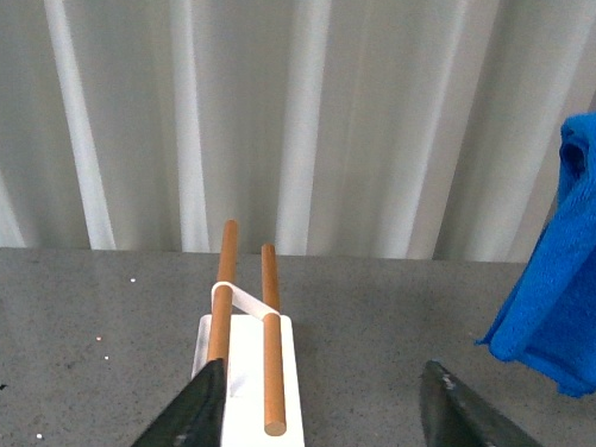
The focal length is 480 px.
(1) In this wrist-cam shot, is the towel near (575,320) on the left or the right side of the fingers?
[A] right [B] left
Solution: [A] right
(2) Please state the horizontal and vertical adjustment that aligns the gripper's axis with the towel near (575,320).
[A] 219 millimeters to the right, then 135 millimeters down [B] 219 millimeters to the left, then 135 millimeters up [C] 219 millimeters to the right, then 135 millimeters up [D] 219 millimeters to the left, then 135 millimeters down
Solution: [A] 219 millimeters to the right, then 135 millimeters down
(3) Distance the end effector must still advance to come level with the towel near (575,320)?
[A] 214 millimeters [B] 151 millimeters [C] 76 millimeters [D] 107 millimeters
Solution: [A] 214 millimeters
